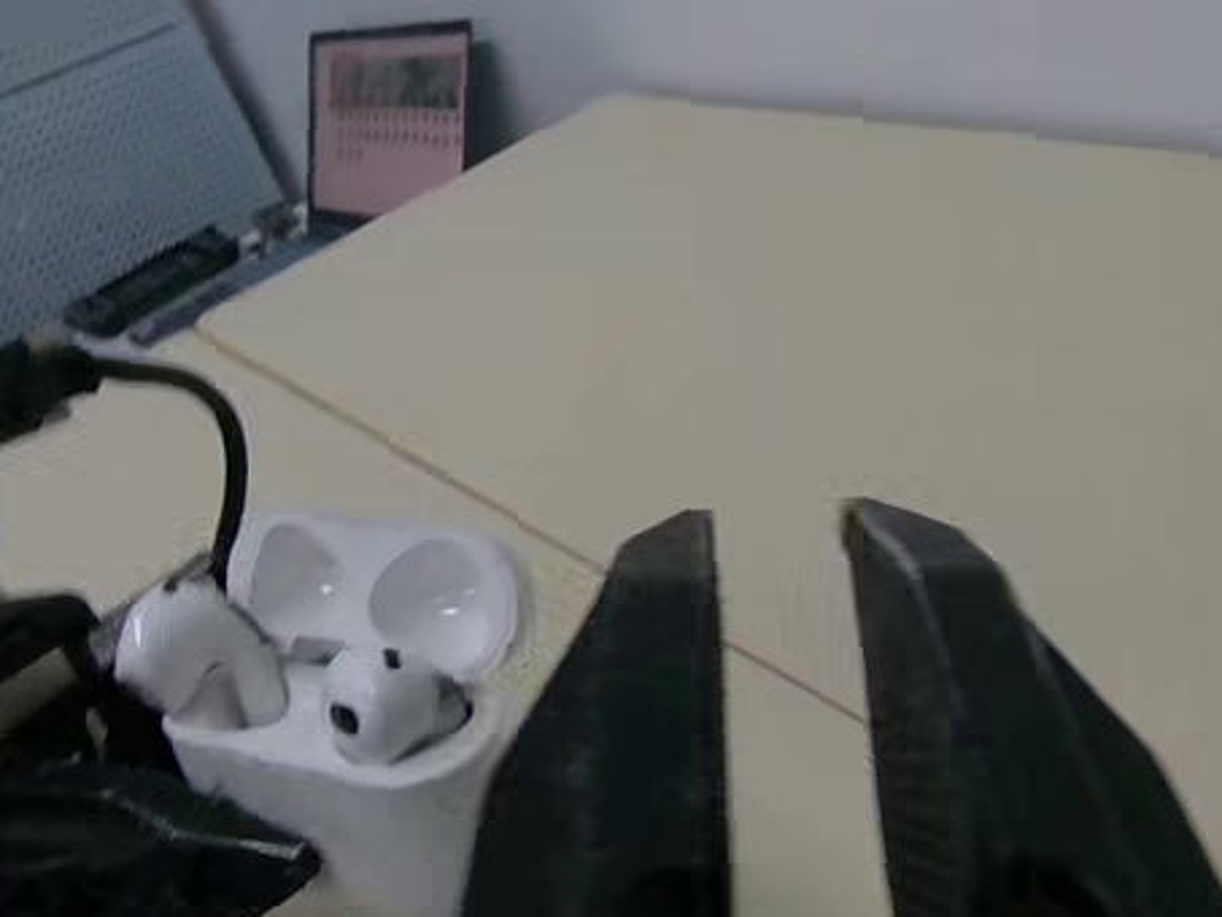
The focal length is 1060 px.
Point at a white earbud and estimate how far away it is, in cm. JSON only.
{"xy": [190, 654], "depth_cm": 14.9}
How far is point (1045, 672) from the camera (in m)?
0.069
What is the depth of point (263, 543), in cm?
15.8
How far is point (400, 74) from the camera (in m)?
1.018
